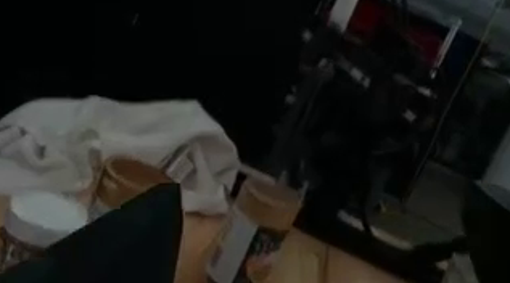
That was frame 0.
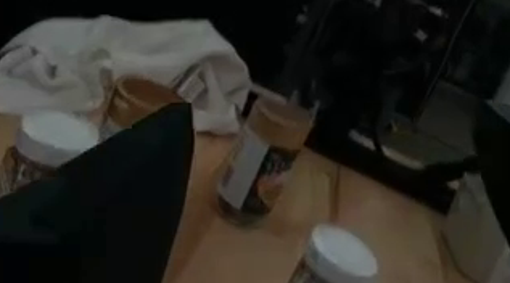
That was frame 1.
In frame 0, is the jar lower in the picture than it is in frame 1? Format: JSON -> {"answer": "yes"}
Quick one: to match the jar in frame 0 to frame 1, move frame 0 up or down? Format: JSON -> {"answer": "up"}
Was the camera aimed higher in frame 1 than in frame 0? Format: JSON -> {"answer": "no"}
